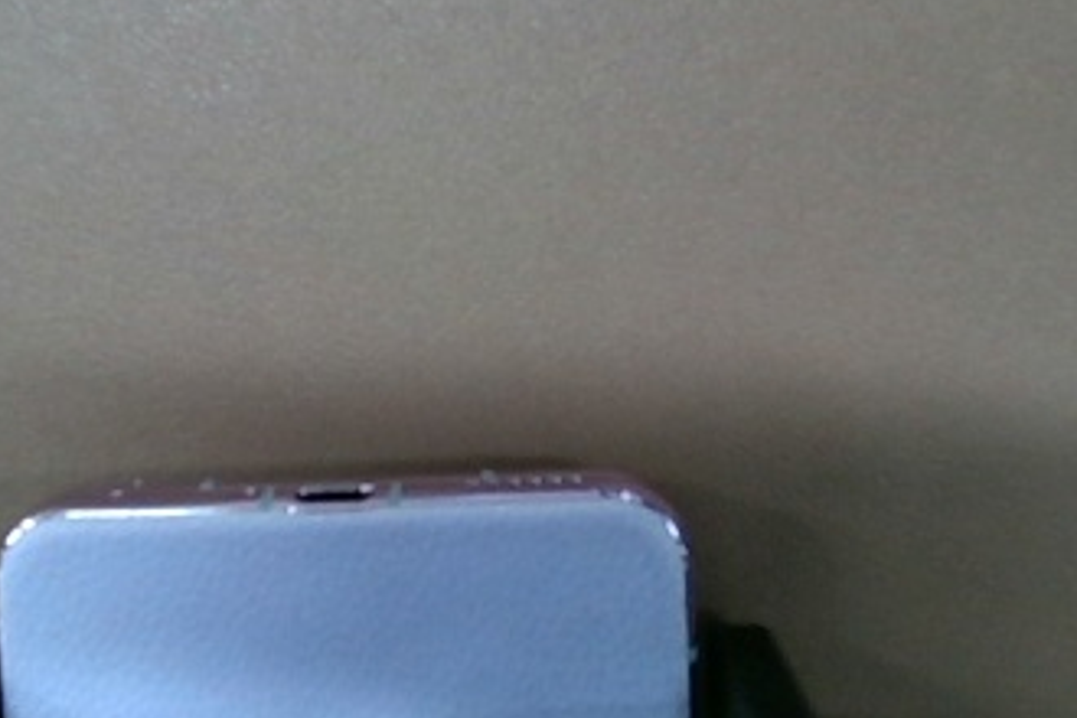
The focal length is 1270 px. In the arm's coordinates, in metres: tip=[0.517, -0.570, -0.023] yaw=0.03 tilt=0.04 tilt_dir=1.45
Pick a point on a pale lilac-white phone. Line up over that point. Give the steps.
Pale lilac-white phone: at (324, 716)
Spot straight below the gripper: (361, 662)
Offset right in the image ≈ -0.002 m
Offset up in the image ≈ 0.010 m, ignoring height (the point only appears below the landing spot because of the viewpoint)
Image right, in the arm's axes = (cos(yaw), sin(yaw)) = (cos(0.03), sin(0.03)) = (1.000, 0.030)
Image up, in the arm's axes = (-sin(yaw), cos(yaw)) = (-0.030, 1.000)
Move = offset right × image right + offset up × image up = -0.002 × (1.000, 0.030) + 0.010 × (-0.030, 1.000) = (-0.002, 0.010) m
Target = tip + move = (0.517, -0.570) + (-0.002, 0.010) = (0.515, -0.560) m
Distance to move = √((-0.002)² + 0.010²) = 0.010 m
Already lined up (within 0.02 m)? 0.010 < 0.02, so yes
